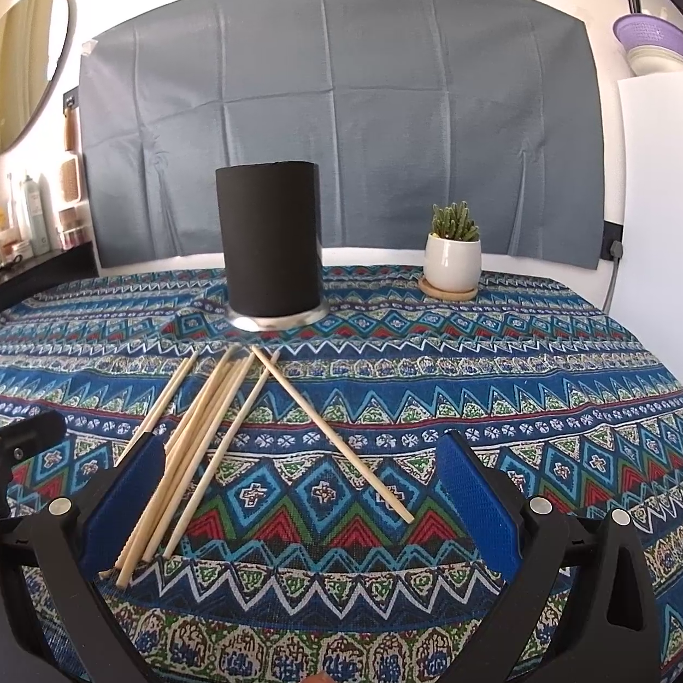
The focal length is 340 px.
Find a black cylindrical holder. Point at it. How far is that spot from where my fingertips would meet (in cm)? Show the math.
Where the fingertips would meet: pixel (298, 433), depth: about 12.9 cm
Black cylindrical holder: pixel (268, 203), depth: about 28.7 cm
Ahead = object depth - fingertip depth = 28.7 - 12.9 = 15.8 cm
Right of the fingertips: about -2.6 cm
Down from the fingertips: about -16.1 cm
Total distance = sqrt(ahead^2 + right^2 + down^2) = sqrt(15.8^2 + (-2.6)^2 + (-16.1)^2) = 22.7 cm
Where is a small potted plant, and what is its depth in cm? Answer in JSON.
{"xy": [453, 252], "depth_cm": 36.7}
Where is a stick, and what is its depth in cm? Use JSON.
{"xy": [298, 398], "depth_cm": 22.6}
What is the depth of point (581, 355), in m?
0.248
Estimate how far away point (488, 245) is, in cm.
55.9
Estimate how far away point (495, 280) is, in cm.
45.2
